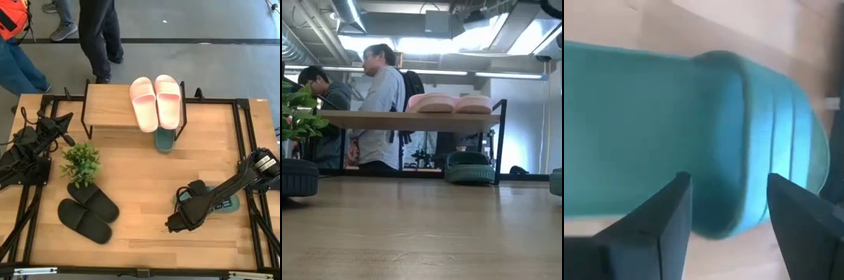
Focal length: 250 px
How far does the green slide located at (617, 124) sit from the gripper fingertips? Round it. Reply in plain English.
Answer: 8 cm.
